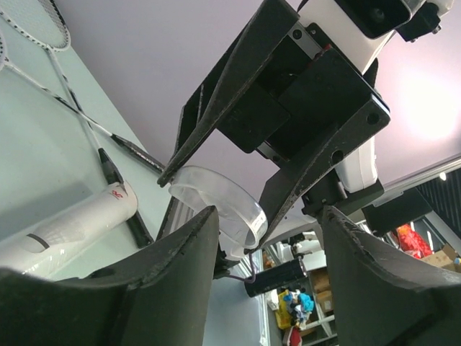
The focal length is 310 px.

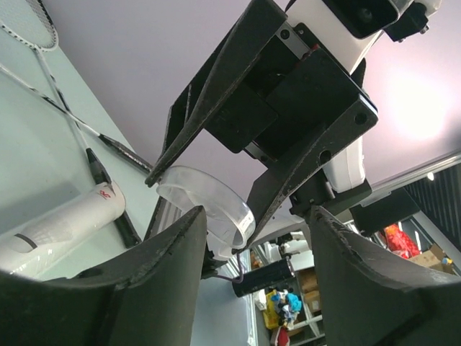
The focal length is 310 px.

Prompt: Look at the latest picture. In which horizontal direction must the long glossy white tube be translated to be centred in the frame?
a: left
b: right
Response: b

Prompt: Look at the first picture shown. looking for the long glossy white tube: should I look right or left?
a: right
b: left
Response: b

